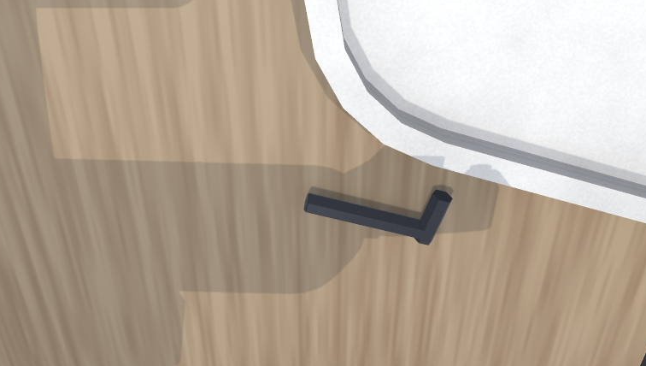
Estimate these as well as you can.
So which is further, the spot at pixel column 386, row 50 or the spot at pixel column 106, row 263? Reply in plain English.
The spot at pixel column 106, row 263.
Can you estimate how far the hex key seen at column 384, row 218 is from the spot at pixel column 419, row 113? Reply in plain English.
The distance is about 3.4 centimeters.
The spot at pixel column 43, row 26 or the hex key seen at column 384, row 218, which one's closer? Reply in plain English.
The closer one is the spot at pixel column 43, row 26.
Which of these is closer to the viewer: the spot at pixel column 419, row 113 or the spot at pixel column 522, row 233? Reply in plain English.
That would be the spot at pixel column 419, row 113.
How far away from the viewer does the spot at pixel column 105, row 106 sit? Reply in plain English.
That's 17.0 centimeters.
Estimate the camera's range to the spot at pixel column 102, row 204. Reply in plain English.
18.8 centimeters or so.
